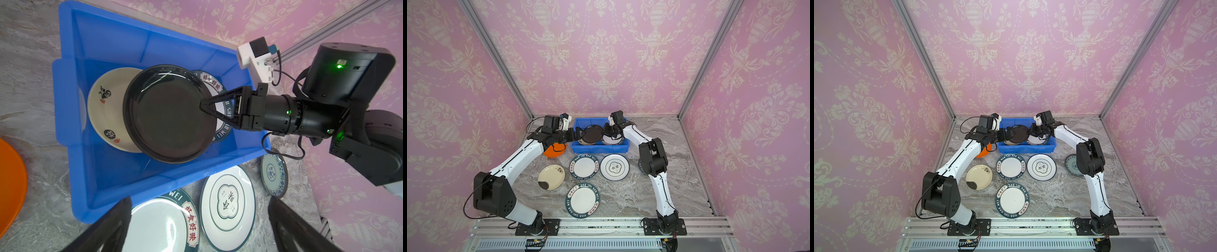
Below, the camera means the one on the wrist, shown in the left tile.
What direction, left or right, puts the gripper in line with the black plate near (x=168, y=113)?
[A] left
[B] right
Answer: [A]
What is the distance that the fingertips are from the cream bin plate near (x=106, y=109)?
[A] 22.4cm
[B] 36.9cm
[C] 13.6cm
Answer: [A]
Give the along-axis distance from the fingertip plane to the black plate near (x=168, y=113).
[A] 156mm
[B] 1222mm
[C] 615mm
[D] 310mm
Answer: [A]
